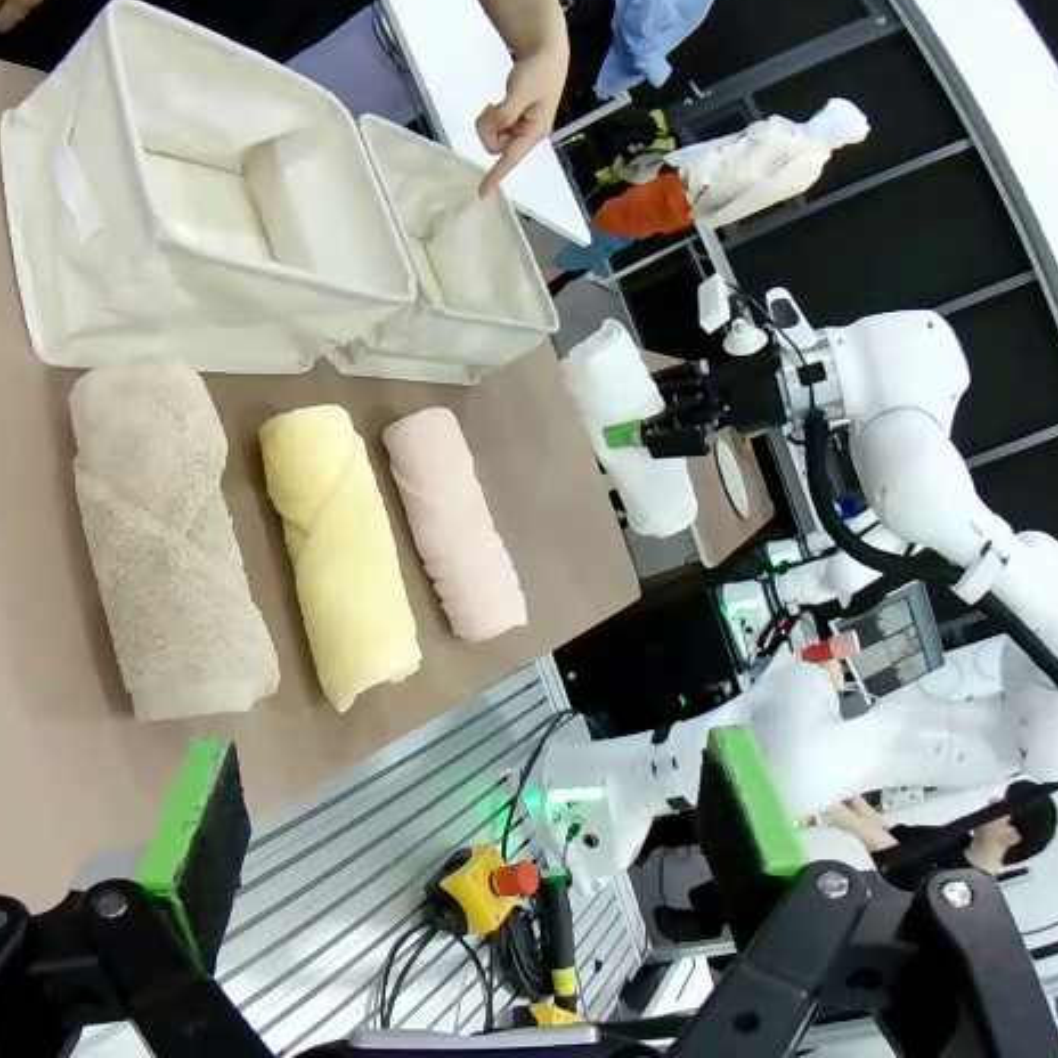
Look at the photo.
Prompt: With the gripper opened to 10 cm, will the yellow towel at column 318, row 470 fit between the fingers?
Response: Yes

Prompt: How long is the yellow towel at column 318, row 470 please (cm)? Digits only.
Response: 20.4

